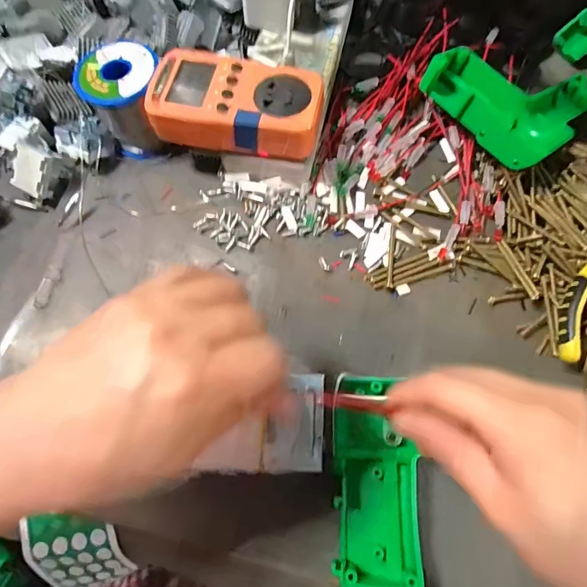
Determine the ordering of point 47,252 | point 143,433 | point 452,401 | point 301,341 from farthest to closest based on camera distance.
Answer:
point 47,252 → point 301,341 → point 452,401 → point 143,433

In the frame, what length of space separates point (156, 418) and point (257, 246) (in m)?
0.208

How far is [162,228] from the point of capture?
339 mm

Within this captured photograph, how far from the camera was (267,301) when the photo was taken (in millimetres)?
316

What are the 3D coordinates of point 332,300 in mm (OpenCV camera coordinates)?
(30, 5, 315)

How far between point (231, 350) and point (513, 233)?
0.274m

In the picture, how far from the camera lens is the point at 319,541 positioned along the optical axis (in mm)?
265

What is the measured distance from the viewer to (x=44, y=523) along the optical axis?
0.892 feet

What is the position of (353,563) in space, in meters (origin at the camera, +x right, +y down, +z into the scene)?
(0.037, 0.164, 0.250)

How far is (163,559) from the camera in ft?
0.929

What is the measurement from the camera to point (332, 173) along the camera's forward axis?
13.68 inches

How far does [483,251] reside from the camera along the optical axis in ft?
1.065

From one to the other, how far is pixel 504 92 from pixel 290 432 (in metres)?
0.319

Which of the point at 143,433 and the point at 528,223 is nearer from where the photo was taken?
the point at 143,433

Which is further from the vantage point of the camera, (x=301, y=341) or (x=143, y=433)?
(x=301, y=341)

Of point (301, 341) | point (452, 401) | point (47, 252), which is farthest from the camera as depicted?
point (47, 252)

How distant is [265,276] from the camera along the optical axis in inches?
12.76

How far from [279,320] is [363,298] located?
0.218 feet

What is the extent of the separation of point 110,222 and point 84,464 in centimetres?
24.3

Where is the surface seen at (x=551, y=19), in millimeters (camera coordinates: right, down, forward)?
(248, -264, 395)

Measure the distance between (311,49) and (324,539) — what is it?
39.1 centimetres

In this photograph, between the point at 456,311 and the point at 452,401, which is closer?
the point at 452,401

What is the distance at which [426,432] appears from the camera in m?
0.182
